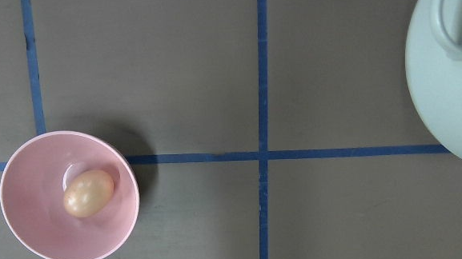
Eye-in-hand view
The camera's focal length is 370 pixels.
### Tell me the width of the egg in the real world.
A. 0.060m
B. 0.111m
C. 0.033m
A. 0.060m

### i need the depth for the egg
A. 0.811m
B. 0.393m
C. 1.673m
B. 0.393m

